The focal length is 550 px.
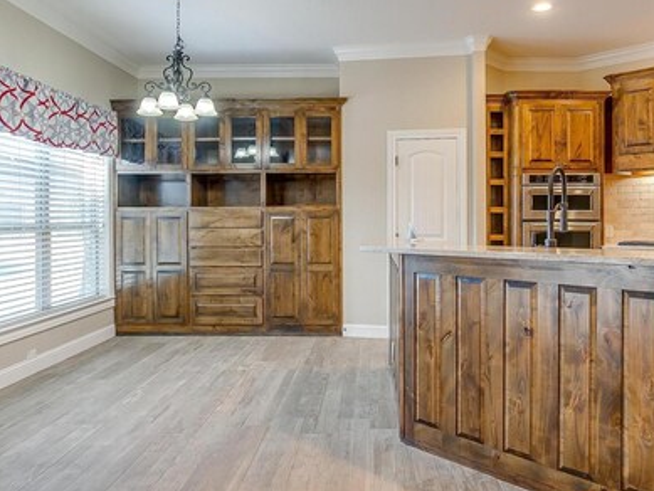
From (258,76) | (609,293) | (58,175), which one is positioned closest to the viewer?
(609,293)

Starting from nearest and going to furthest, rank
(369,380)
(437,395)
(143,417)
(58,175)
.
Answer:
(437,395), (143,417), (369,380), (58,175)

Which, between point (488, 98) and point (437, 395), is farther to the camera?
point (488, 98)

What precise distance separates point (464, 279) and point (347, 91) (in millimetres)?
3515

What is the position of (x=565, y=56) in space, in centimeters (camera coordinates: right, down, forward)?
(251, -198, 551)

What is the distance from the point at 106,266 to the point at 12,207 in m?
1.52

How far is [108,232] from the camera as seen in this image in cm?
582

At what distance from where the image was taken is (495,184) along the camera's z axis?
17.9ft

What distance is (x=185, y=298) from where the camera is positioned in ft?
19.2

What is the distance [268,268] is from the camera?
5.76 meters

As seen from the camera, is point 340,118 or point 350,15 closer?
point 350,15

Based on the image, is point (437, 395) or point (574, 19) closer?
point (437, 395)

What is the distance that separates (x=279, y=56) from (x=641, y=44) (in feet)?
12.0

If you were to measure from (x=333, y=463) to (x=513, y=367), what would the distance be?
1001mm

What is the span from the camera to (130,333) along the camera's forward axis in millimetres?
5904

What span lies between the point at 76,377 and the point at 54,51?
2.71 m

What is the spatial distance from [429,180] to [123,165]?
317 centimetres

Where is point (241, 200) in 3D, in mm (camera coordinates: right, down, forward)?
(-948, -507, 6276)

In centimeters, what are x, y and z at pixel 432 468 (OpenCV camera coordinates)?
(51, 107, 261)

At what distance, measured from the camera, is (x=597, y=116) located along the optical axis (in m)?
5.17

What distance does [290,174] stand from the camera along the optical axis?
19.7 ft

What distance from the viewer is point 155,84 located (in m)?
5.76

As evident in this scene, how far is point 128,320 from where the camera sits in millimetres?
5899
